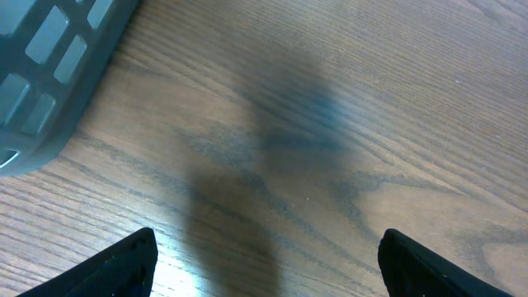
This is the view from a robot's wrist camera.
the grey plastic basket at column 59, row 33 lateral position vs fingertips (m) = left by 0.101
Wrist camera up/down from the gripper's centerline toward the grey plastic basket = up
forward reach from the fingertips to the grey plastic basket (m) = 0.071
